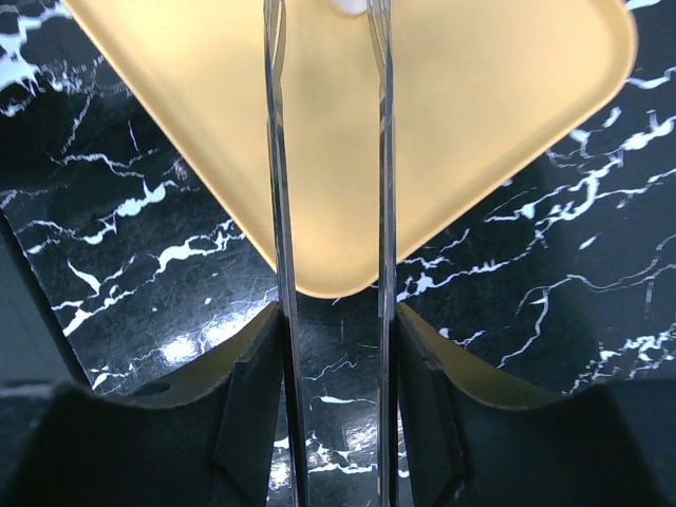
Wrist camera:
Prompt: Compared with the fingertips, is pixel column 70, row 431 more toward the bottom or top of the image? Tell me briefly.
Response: Pixel column 70, row 431 is closer to the bottom edge than the fingertips.

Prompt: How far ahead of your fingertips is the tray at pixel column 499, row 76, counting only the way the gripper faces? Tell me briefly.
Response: Approximately 13.1 cm.

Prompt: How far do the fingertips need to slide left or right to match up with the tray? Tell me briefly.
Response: It comes to 8.5 cm right.

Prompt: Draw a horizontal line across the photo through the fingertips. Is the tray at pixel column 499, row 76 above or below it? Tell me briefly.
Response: In the photo, the tray at pixel column 499, row 76 is above the fingertips.

